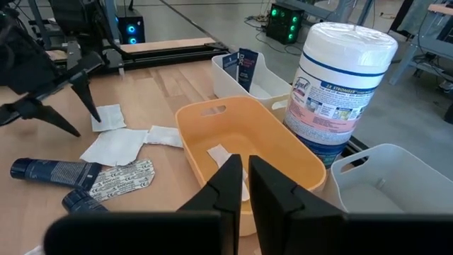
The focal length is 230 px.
- finger-to-yellow tray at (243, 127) gap: 12.2 in
- TCP to the dark tube at (74, 174) along tool axis: 7.1 in
- the dark tube at (74, 174) above/below tool axis (wrist cam): down by 4.8 in
- sideways move to the dark tube at (74, 174): left by 8.8 in
